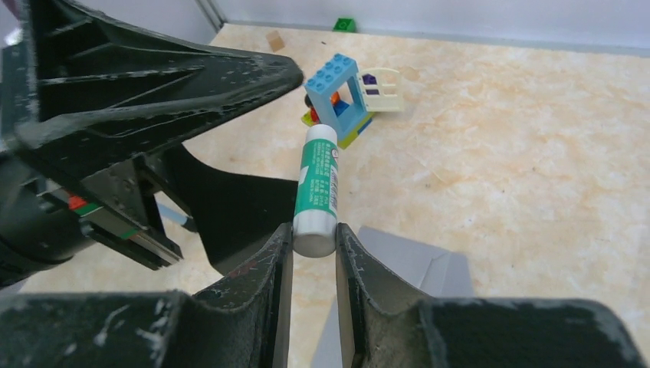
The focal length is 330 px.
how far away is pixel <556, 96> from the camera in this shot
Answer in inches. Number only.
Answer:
17.2
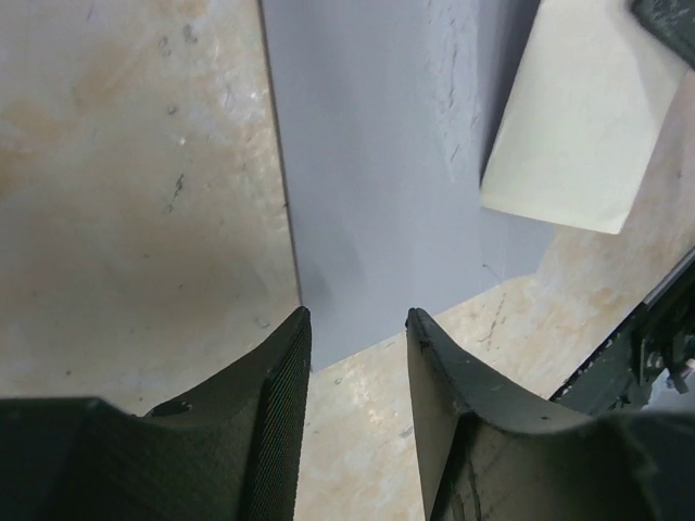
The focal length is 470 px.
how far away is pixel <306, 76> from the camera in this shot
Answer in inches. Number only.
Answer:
5.5
